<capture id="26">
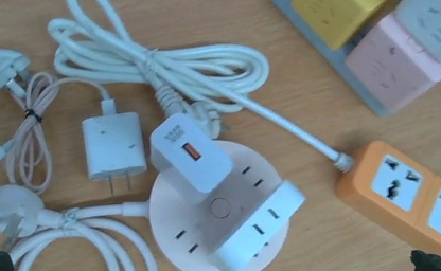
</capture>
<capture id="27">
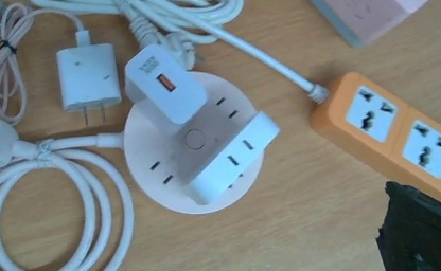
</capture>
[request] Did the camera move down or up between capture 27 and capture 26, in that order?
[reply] up
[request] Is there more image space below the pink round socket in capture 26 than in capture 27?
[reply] no
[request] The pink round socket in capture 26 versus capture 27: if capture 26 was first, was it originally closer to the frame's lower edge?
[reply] yes
